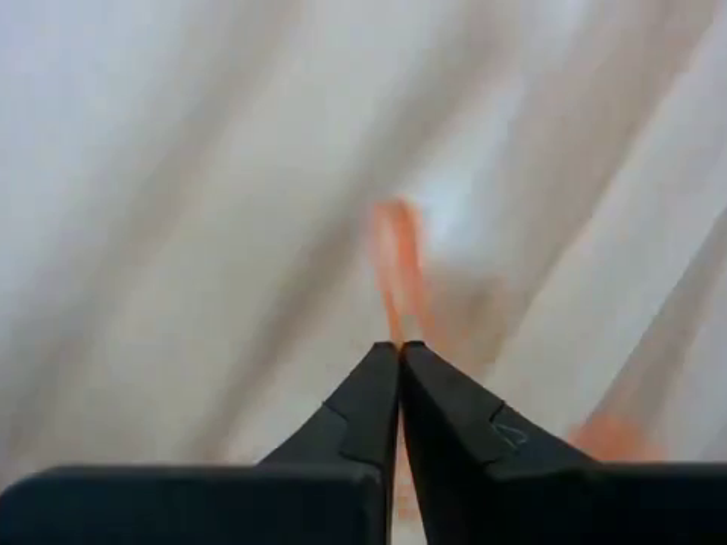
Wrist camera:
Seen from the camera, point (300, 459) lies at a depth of 0.06 m.
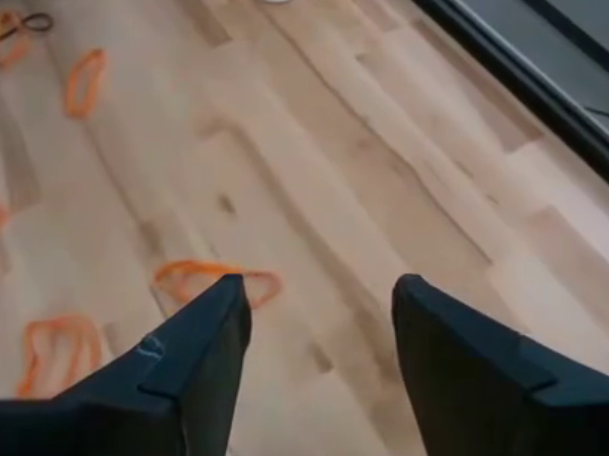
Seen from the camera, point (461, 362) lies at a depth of 0.08 m.
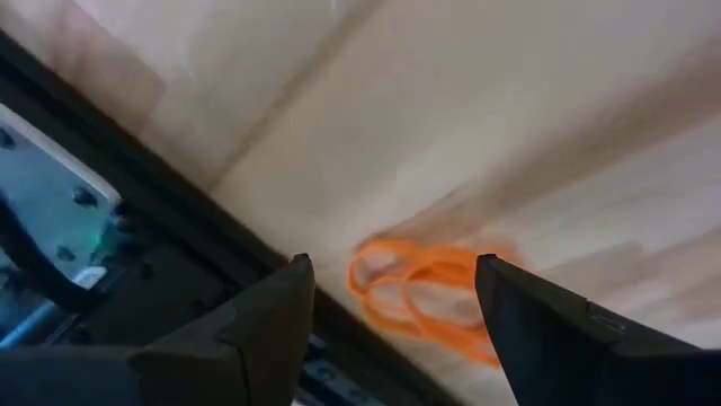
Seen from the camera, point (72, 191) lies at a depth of 0.13 m.
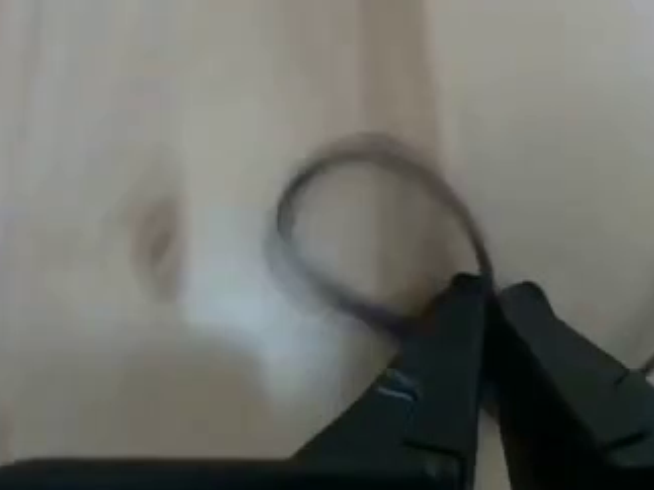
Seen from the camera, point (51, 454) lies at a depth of 0.10 m.
